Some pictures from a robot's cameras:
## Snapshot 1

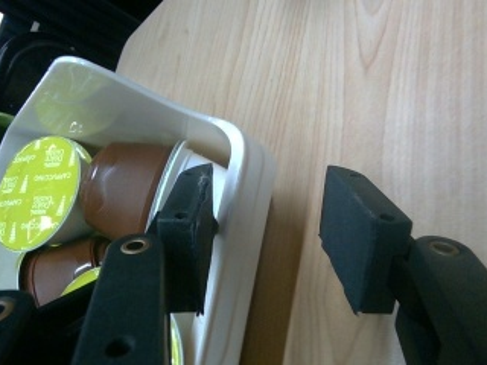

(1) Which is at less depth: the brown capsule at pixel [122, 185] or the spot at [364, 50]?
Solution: the brown capsule at pixel [122, 185]
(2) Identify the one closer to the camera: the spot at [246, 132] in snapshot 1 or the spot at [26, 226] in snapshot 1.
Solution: the spot at [26, 226] in snapshot 1
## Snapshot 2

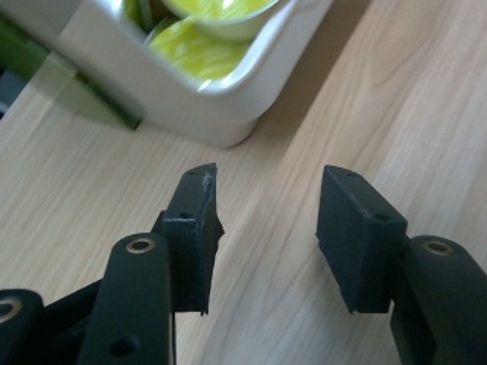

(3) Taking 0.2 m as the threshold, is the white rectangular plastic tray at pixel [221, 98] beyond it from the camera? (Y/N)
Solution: N
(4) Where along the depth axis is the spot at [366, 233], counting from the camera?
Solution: about 0.074 m
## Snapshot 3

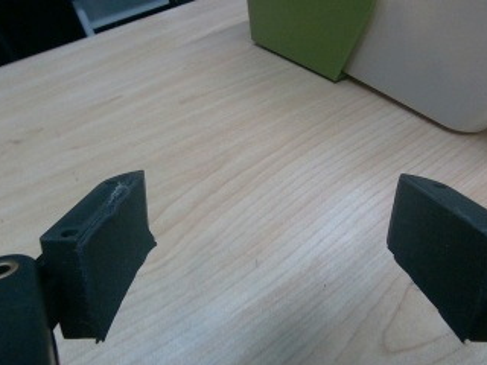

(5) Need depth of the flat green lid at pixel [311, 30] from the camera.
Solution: about 0.252 m
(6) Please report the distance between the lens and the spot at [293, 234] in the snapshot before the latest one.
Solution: about 0.134 m
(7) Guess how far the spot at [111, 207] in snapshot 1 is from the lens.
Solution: about 0.124 m
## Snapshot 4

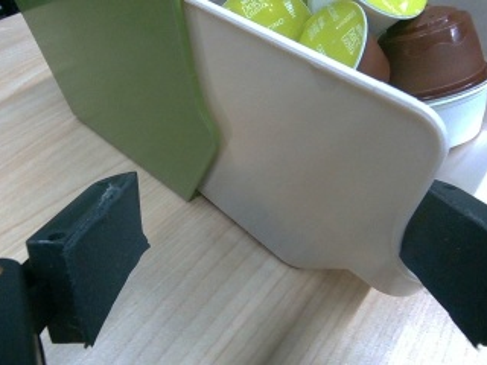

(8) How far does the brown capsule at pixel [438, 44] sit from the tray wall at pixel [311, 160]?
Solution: about 0.101 m
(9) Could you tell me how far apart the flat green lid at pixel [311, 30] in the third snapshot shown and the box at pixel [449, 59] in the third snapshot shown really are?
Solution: about 0.106 m
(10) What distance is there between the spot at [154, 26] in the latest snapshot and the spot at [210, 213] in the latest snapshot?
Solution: about 0.103 m
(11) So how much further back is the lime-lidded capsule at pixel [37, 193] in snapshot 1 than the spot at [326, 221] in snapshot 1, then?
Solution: about 0.041 m
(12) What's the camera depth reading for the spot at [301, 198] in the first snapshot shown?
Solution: about 0.161 m
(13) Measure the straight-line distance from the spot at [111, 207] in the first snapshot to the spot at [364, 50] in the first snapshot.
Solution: about 0.135 m
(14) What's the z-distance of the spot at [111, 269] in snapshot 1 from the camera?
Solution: about 0.063 m
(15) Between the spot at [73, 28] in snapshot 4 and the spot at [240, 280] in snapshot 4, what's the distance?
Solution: about 0.140 m
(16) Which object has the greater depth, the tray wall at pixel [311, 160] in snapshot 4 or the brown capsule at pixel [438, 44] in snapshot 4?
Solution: the brown capsule
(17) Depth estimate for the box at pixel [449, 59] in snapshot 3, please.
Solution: about 0.180 m
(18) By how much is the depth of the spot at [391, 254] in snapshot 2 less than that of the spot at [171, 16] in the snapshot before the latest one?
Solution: 0.362 m
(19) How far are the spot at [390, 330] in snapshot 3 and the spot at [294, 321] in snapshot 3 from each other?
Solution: about 0.037 m
